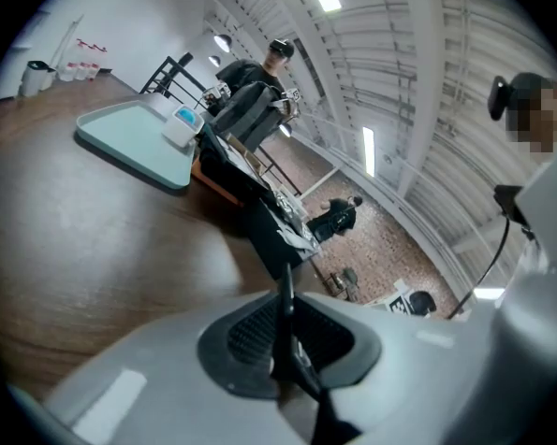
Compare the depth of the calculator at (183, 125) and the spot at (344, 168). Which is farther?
the spot at (344, 168)
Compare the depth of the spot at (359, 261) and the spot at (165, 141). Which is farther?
the spot at (359, 261)
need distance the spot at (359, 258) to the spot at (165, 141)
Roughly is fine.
3.8 meters
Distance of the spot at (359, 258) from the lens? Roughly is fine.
3.1 meters
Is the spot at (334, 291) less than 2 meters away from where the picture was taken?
no
